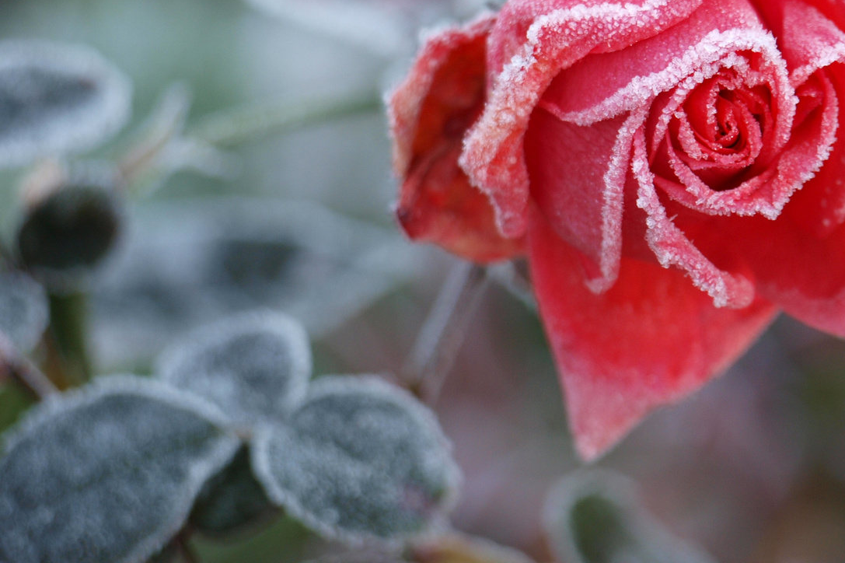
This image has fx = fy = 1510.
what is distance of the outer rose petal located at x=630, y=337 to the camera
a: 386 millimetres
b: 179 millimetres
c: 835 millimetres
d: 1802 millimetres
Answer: b
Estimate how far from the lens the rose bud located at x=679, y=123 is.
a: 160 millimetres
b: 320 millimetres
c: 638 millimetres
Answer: a
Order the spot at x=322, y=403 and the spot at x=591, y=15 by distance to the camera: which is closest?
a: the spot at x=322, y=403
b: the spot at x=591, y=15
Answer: b
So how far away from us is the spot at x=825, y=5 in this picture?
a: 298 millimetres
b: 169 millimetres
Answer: b
